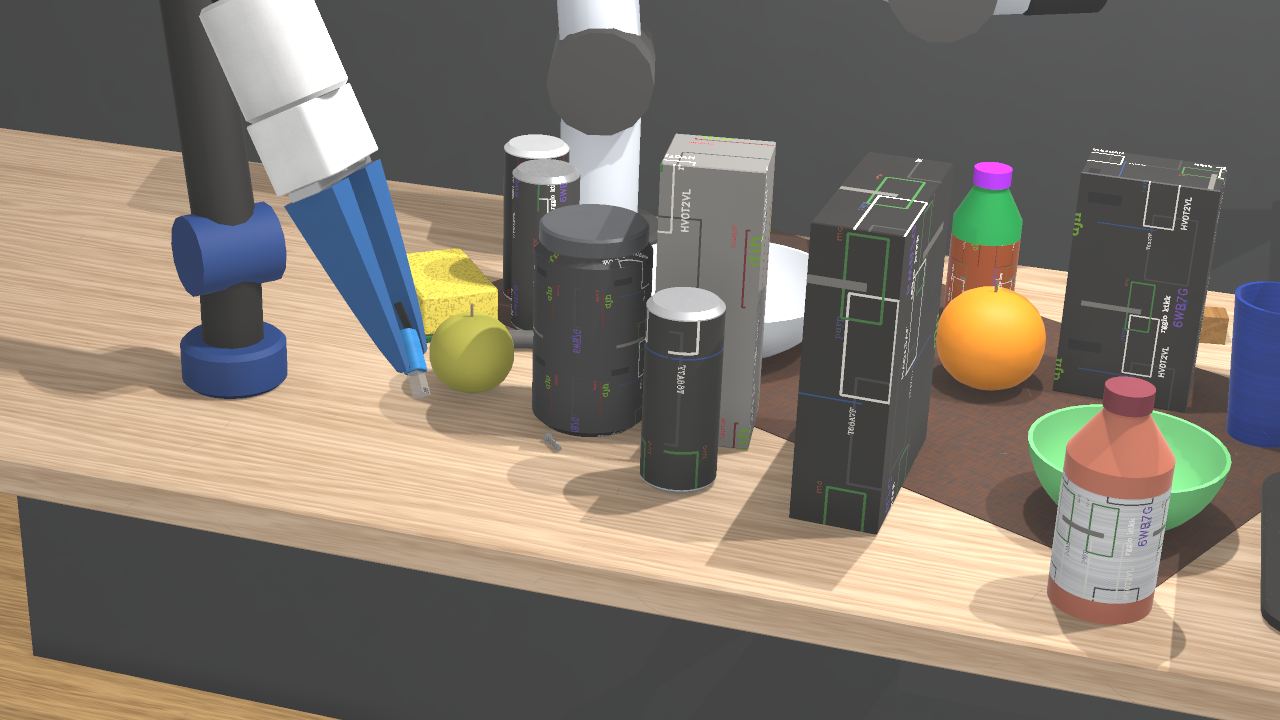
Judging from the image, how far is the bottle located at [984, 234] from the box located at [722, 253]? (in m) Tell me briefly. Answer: Somewhere around 0.31 m.
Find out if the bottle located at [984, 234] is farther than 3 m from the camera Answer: no
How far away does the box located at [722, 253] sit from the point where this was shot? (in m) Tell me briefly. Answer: Approximately 1.37 m.
